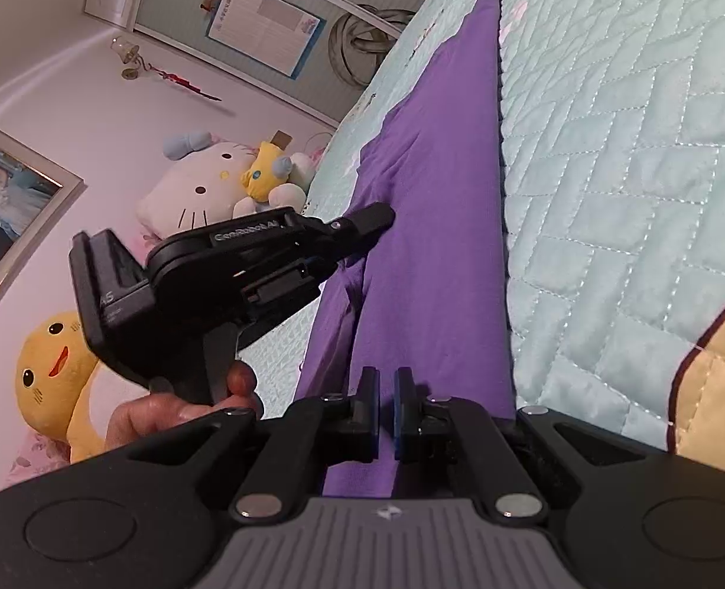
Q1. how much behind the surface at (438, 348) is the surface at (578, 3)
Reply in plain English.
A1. My estimate is 0.023 m.

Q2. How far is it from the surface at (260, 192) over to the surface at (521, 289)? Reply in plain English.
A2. About 1.339 m apart.

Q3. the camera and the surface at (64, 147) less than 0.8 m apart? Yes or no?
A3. No

